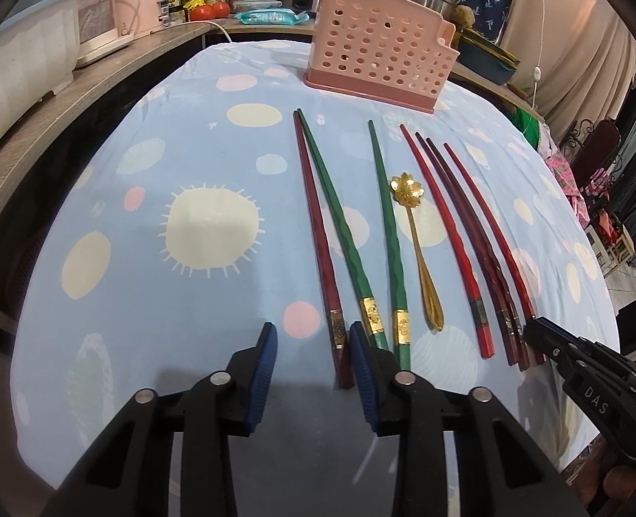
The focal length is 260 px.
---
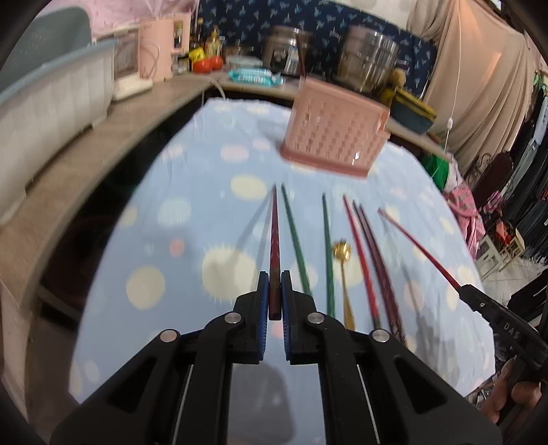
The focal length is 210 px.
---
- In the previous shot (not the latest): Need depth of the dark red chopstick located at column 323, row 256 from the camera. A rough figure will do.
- 151 mm
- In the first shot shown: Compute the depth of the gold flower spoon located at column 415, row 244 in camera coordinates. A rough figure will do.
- 169 mm
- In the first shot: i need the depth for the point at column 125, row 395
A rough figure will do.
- 91 mm
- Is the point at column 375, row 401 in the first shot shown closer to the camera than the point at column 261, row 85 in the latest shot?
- Yes
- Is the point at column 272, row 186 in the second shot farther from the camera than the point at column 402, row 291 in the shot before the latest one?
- Yes
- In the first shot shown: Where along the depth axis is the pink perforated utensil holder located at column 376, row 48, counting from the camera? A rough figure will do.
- 225 mm
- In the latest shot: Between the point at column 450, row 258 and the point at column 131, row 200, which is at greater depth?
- The point at column 450, row 258
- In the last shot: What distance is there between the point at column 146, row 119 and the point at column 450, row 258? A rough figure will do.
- 654 mm
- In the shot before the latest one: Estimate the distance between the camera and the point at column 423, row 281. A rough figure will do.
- 154 mm
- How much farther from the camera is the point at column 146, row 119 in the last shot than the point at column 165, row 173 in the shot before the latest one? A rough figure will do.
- 150 mm
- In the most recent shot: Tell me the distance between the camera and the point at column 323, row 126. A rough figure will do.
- 315 mm
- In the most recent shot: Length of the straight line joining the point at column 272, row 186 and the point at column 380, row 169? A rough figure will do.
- 292 mm
